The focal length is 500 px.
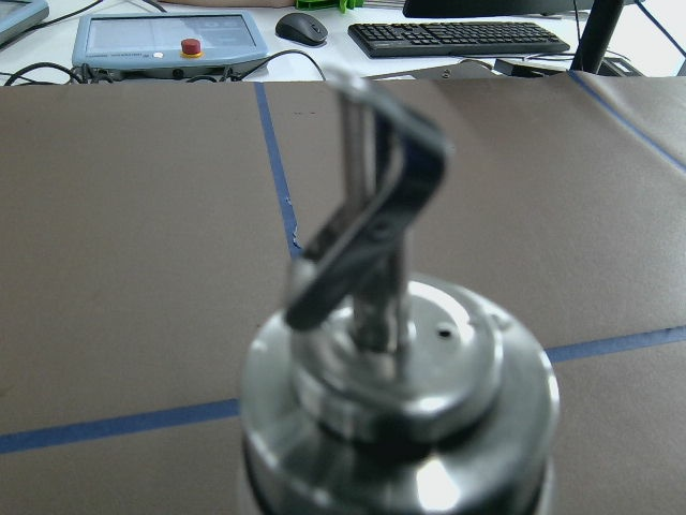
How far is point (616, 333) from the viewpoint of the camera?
12.62 inches

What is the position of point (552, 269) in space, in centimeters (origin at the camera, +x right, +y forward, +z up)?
(15.2, 36.1, -1.0)

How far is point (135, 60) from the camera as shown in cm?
74.4

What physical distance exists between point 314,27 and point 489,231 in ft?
2.370

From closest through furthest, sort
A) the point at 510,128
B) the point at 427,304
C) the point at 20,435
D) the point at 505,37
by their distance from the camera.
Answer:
the point at 427,304 < the point at 20,435 < the point at 510,128 < the point at 505,37

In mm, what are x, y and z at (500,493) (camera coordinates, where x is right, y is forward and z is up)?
(39, 125, -60)

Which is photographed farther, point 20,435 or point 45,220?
point 45,220

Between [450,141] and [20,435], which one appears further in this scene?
[450,141]

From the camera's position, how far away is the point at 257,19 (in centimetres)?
101.6

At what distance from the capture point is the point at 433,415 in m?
0.128

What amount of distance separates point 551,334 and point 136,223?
29.5cm

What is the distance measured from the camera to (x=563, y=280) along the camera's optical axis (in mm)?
353

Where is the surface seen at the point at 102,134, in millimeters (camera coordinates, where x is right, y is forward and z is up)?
(-218, 447, 109)

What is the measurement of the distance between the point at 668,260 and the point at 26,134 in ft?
1.786

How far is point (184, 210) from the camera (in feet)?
1.232

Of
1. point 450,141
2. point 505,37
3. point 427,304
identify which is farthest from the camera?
point 505,37

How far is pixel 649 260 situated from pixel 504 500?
0.324 metres

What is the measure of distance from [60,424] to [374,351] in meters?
0.188

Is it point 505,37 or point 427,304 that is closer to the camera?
point 427,304

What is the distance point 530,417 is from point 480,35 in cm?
103.6

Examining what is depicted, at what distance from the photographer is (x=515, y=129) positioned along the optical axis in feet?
1.724

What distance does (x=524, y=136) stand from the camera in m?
0.515

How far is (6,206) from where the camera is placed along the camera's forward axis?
36.1 cm
